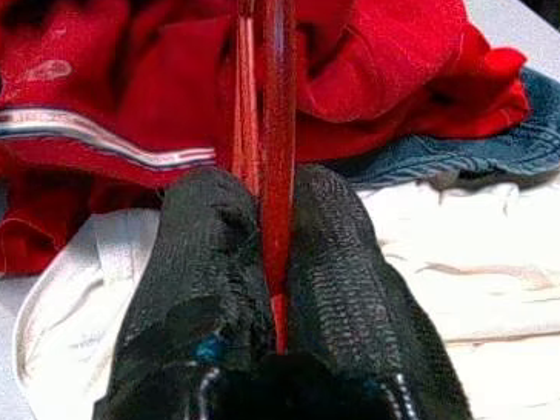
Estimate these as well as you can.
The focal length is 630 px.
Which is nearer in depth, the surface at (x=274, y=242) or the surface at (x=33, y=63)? the surface at (x=274, y=242)
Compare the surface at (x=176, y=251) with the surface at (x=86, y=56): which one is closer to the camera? the surface at (x=176, y=251)
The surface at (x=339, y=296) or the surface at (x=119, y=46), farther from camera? the surface at (x=119, y=46)
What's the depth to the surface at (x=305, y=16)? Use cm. 23.2 cm
